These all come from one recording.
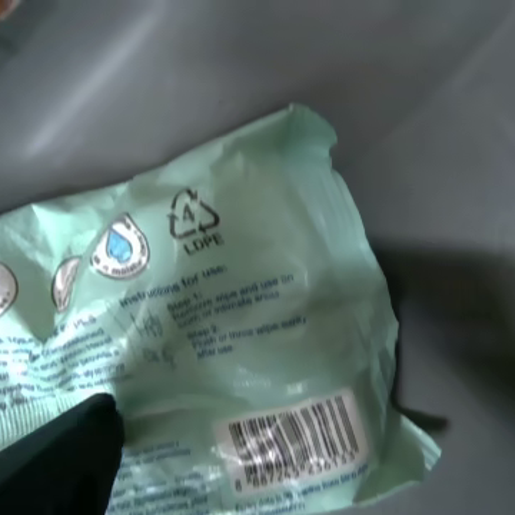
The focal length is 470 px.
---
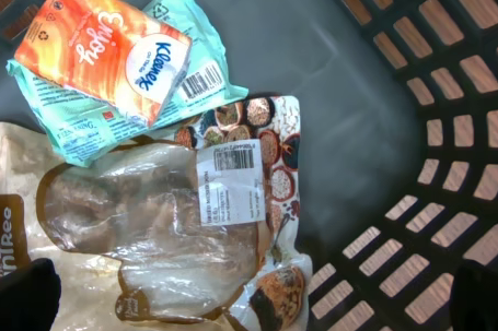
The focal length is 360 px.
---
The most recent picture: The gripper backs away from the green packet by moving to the right.
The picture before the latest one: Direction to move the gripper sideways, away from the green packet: right.
